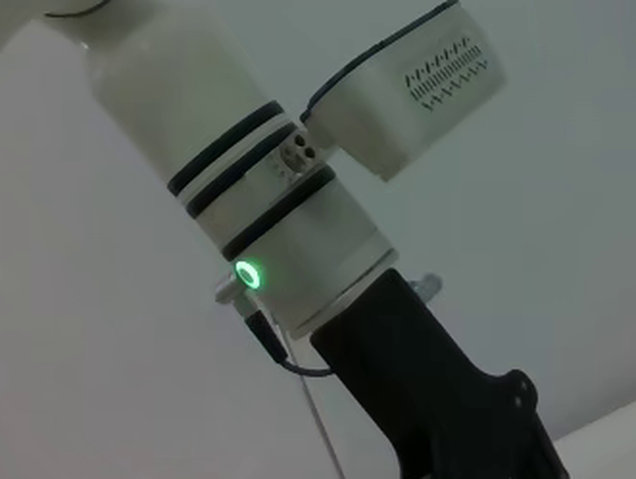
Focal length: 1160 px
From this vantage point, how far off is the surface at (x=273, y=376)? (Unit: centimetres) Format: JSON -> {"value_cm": 85.7}
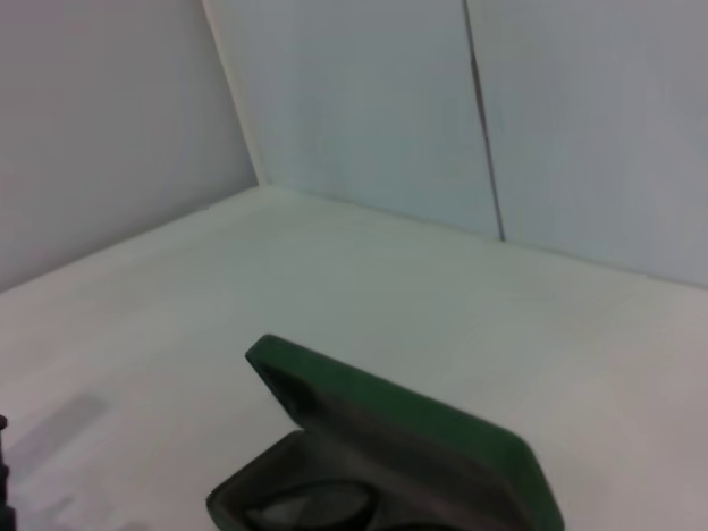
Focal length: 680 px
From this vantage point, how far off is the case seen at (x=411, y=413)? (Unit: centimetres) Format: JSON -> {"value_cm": 27.9}
